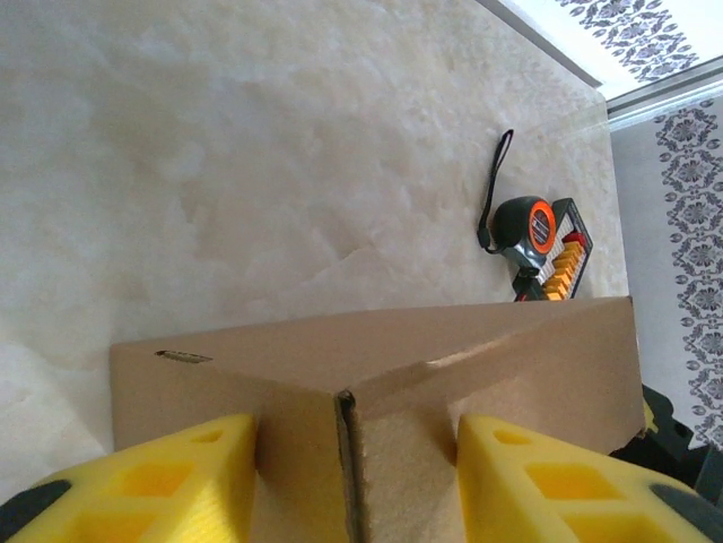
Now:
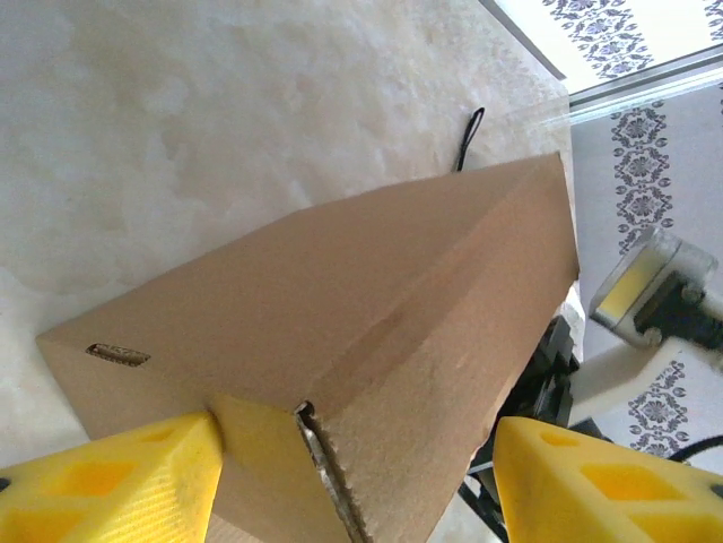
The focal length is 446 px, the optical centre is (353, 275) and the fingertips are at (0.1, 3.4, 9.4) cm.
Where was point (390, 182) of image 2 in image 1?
[417, 220]
